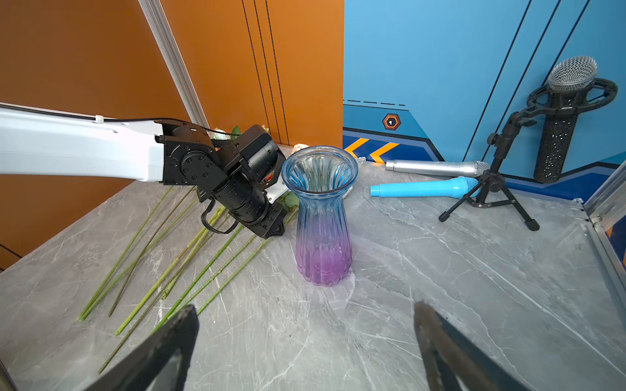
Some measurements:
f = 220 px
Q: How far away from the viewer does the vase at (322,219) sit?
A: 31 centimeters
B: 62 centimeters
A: A: 31 centimeters
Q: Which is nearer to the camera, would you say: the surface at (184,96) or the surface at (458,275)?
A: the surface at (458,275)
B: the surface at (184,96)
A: A: the surface at (458,275)
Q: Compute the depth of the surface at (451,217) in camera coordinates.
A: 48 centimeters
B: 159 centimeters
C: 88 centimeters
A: A: 48 centimeters
